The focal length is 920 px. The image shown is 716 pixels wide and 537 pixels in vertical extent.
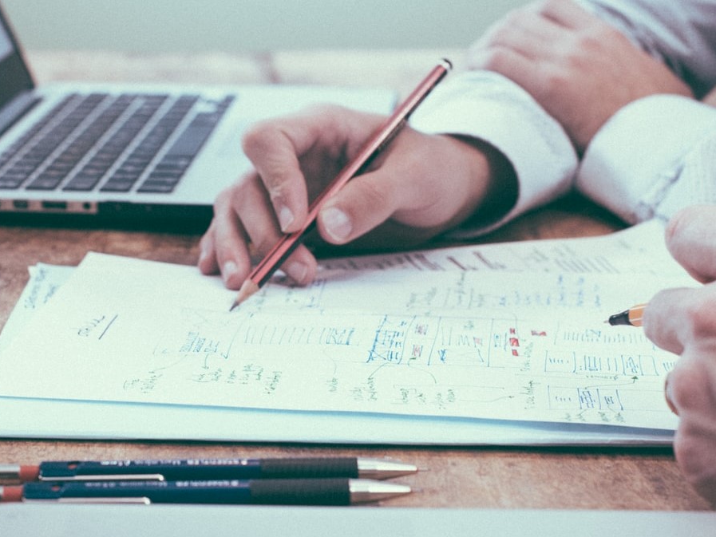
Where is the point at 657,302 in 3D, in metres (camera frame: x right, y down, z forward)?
(0.13, 0.02, 0.44)

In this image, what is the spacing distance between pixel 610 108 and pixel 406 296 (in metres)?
0.37

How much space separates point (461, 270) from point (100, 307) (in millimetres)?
241

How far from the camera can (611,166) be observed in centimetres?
76

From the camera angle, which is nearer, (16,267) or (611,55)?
(16,267)

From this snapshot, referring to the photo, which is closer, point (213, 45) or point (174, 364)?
point (174, 364)

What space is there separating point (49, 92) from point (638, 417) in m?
0.74

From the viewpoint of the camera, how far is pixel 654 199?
0.72 m

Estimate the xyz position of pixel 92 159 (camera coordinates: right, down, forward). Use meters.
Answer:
(-0.22, -0.09, 0.76)

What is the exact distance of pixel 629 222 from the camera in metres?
0.75

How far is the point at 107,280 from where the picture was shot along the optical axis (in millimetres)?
586

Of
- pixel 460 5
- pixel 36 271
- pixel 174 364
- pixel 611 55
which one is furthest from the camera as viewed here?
pixel 460 5

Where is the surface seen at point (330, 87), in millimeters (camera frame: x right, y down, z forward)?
(-33, -209, 1061)

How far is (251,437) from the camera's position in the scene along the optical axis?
0.44 m

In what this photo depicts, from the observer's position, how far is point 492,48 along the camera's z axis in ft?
2.90

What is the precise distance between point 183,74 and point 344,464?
84 cm

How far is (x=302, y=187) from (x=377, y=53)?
2.28 ft

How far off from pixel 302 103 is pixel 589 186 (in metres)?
0.34

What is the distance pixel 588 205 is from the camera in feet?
2.61

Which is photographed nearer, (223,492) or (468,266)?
(223,492)

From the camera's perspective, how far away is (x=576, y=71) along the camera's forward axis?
0.86 meters

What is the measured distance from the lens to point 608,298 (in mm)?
579

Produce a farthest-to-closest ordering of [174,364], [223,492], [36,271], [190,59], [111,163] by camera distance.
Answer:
1. [190,59]
2. [111,163]
3. [36,271]
4. [174,364]
5. [223,492]
